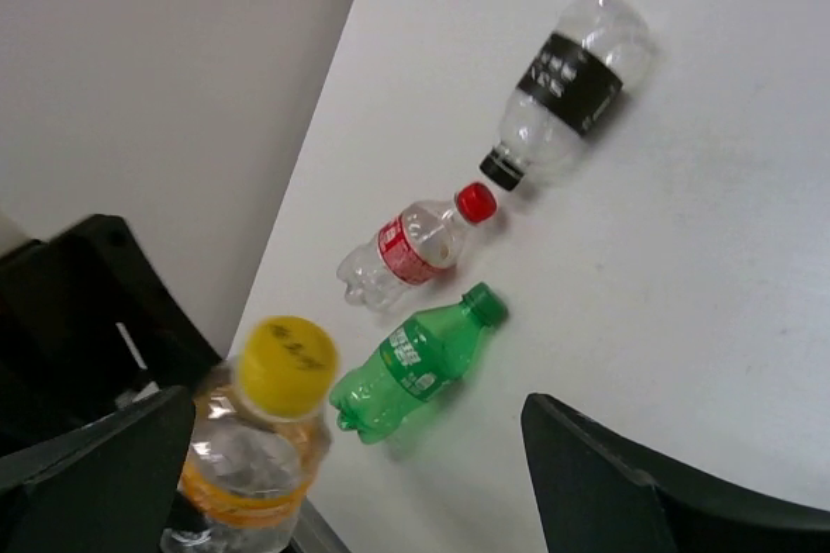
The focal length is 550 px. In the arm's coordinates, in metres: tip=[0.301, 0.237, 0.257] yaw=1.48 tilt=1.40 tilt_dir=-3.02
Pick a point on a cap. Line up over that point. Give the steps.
Cap: at (287, 359)
Going straight down, the gripper lands at: (715, 494)
Error right in the image ≈ -0.042 m
Error up in the image ≈ 0.027 m
Image right, in the arm's axes = (cos(yaw), sin(yaw)) = (cos(1.48), sin(1.48)) = (0.091, 0.996)
Image up, in the arm's axes = (-sin(yaw), cos(yaw)) = (-0.996, 0.091)
Move = error right * image right + error up * image up = -0.042 * (0.091, 0.996) + 0.027 * (-0.996, 0.091) = (-0.031, -0.039) m
Goal = tip + move = (0.301, 0.237) + (-0.031, -0.039) = (0.270, 0.198) m
Distance to move = sqrt((-0.031)^2 + (-0.039)^2) = 0.050 m
Already lined up (within 0.02 m)? 0.050 >= 0.02, so no
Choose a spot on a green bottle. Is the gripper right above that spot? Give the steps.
Green bottle: at (428, 352)
Going straight down, the gripper lands at: (715, 494)
Error right in the image ≈ -0.158 m
Error up in the image ≈ 0.117 m
Image right, in the arm's axes = (cos(yaw), sin(yaw)) = (cos(1.48), sin(1.48)) = (0.091, 0.996)
Image up, in the arm's axes = (-sin(yaw), cos(yaw)) = (-0.996, 0.091)
Move = error right * image right + error up * image up = -0.158 * (0.091, 0.996) + 0.117 * (-0.996, 0.091) = (-0.131, -0.147) m
Goal = tip + move = (0.301, 0.237) + (-0.131, -0.147) = (0.170, 0.090) m
Distance to move = sqrt((-0.131)^2 + (-0.147)^2) = 0.197 m
Lined up (within 0.02 m)? 0.197 >= 0.02, so no
